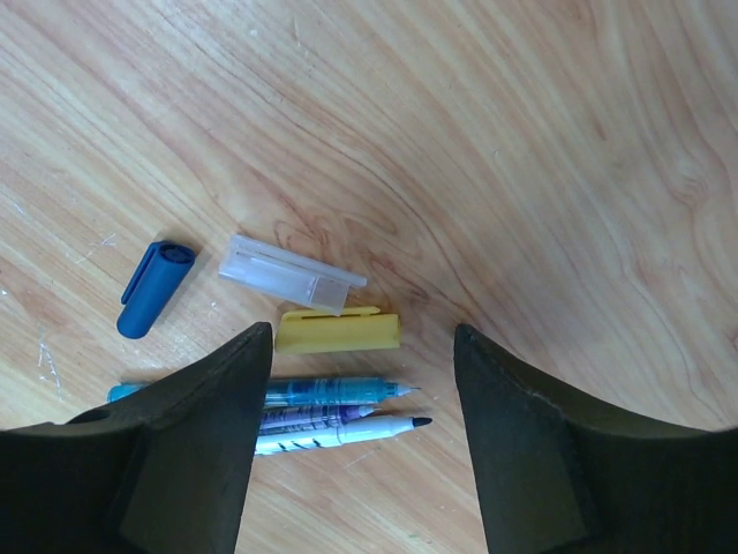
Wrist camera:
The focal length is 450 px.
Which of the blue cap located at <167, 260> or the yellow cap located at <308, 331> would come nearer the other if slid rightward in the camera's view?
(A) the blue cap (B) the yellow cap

A

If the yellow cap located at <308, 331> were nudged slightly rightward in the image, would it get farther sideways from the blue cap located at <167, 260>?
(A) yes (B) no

A

